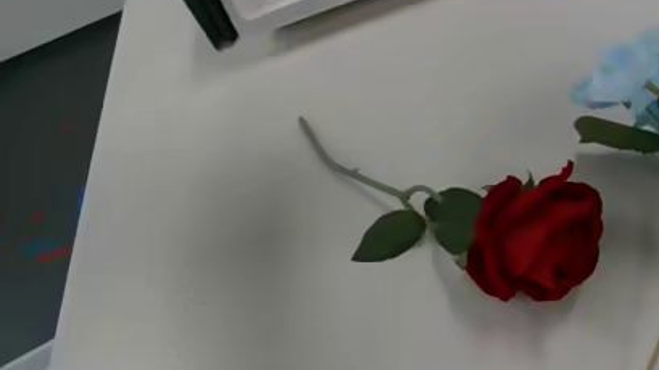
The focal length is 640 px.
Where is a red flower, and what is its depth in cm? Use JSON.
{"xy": [551, 238], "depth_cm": 35.3}
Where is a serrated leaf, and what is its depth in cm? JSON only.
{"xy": [390, 235], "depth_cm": 45.9}
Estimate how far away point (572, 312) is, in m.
0.381
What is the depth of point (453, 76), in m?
0.535
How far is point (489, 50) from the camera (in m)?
0.538
